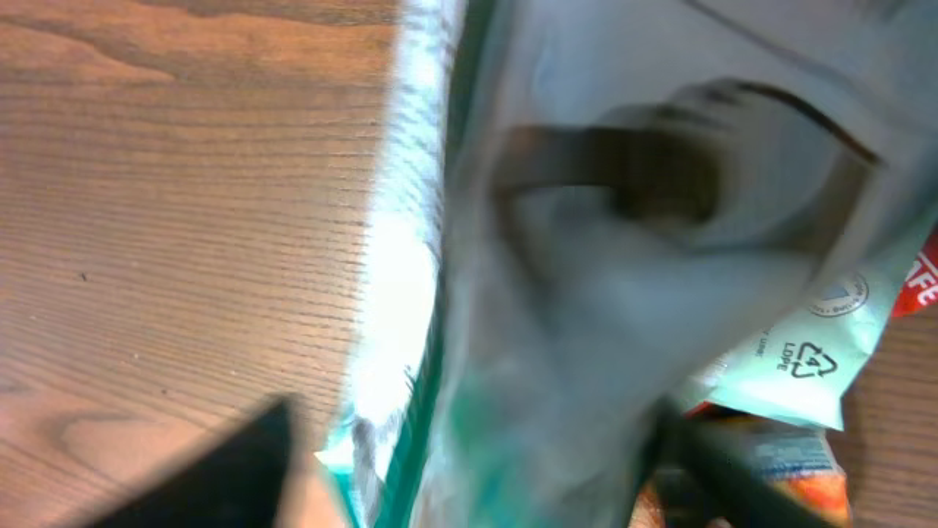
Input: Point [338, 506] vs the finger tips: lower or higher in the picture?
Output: Lower
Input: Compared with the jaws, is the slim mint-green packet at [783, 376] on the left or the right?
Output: Right
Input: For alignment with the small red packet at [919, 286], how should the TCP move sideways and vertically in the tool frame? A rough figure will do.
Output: Right 11 cm, then up 2 cm
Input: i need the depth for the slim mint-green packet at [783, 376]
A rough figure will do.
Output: 11 cm
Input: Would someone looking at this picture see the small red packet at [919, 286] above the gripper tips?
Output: Yes
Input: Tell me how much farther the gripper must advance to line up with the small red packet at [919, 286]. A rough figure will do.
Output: 3 cm
